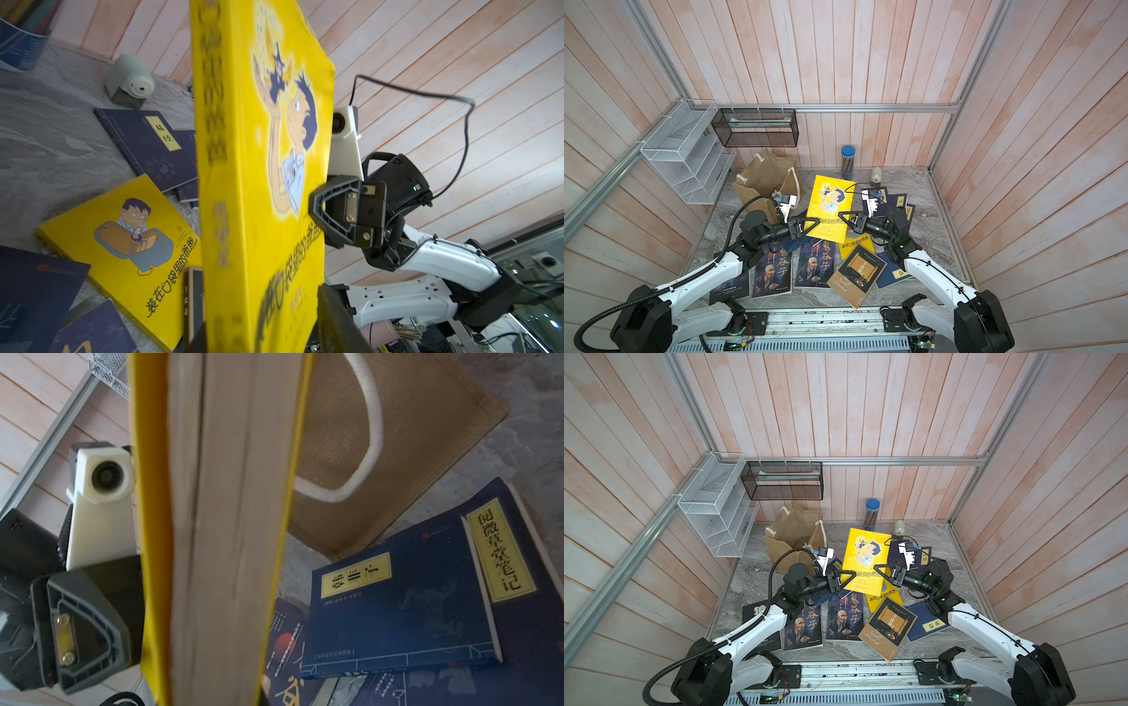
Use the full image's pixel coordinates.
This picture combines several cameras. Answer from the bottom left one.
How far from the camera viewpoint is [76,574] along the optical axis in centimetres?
18.5

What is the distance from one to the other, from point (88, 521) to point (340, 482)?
0.29 m

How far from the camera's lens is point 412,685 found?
0.33 m

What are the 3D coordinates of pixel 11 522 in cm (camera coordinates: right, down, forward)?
(-20.7, -0.4, 22.6)

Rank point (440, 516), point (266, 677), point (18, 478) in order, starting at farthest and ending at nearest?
point (18, 478)
point (266, 677)
point (440, 516)

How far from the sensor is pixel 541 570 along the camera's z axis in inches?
11.90

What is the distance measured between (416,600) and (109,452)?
0.30 meters

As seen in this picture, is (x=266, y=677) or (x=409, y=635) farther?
(x=266, y=677)

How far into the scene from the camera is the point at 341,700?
0.38 meters

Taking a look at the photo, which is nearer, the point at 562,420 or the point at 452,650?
the point at 452,650

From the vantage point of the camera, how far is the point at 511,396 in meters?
0.42

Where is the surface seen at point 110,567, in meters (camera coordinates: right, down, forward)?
(-0.108, 0.022, 0.199)

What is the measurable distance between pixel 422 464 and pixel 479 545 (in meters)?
0.13

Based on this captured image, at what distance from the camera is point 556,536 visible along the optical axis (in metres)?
0.33

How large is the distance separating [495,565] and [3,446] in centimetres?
77.8

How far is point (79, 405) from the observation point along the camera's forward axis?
601mm

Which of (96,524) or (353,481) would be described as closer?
(96,524)

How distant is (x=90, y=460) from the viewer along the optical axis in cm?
18.7

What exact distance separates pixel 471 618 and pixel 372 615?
91 millimetres

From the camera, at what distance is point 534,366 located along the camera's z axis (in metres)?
0.42

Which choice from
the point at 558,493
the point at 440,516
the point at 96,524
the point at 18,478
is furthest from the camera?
the point at 18,478

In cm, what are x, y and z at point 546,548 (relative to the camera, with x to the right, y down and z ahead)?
(21.0, 1.1, 32.9)

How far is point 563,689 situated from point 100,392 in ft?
2.44
